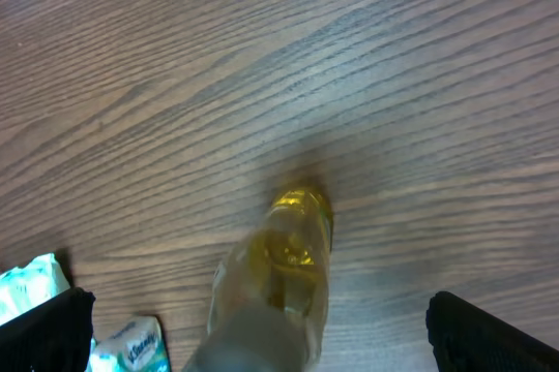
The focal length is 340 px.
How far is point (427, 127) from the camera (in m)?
0.215
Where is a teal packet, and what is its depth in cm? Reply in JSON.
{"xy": [131, 351], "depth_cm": 23.6}
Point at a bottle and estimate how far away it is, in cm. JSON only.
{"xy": [269, 301], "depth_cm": 9.7}
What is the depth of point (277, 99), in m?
0.231
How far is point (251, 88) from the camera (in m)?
0.233
